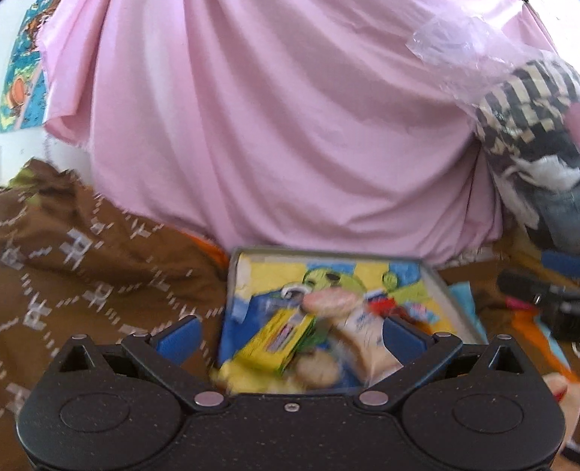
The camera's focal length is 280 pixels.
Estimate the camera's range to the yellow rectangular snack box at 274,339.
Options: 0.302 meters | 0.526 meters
0.302 meters
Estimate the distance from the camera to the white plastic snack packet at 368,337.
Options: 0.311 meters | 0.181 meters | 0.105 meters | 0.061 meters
0.311 meters
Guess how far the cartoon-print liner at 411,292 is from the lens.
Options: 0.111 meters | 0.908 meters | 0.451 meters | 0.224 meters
0.451 meters
